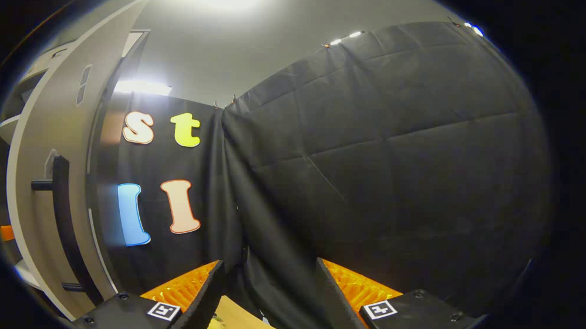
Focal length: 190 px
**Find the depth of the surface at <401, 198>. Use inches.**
I'd say 21 inches.

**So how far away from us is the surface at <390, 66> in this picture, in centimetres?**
It's about 59 centimetres away.

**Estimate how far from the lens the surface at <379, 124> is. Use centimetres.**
Somewhere near 61 centimetres.

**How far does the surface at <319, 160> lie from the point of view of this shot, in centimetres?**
It's about 74 centimetres away.

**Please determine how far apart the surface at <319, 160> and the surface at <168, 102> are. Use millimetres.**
About 1045 millimetres, straight-line.

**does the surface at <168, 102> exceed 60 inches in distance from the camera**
no

